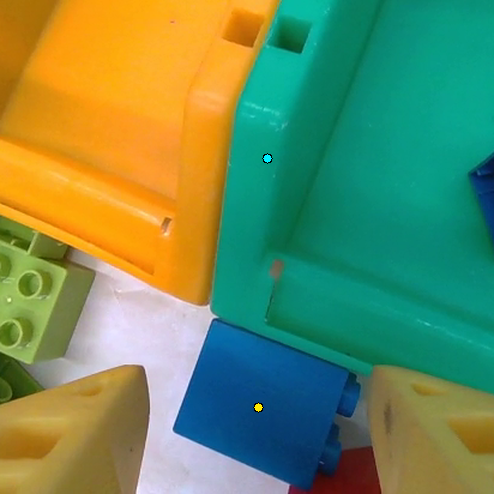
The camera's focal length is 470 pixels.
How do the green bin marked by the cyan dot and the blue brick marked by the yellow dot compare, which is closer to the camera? the green bin
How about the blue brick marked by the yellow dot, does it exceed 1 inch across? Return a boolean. true
